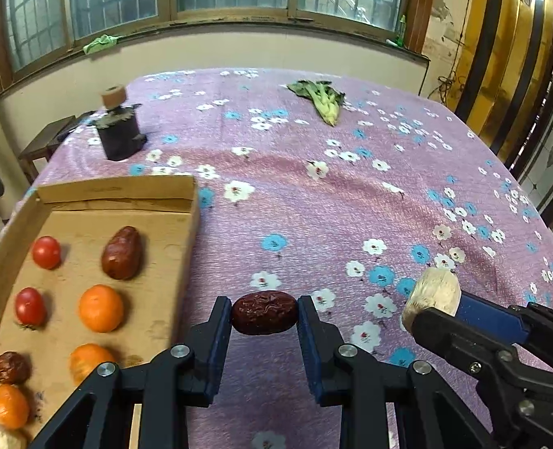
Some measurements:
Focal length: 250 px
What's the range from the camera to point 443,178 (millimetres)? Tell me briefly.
312 mm from the camera.
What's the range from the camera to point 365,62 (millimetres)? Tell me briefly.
1064 mm from the camera.
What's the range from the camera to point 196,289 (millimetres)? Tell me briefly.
173 mm from the camera.
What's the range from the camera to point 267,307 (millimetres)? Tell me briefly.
111 mm from the camera.
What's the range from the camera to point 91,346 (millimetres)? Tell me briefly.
110 mm from the camera.
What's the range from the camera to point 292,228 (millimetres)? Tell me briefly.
220 mm from the camera.
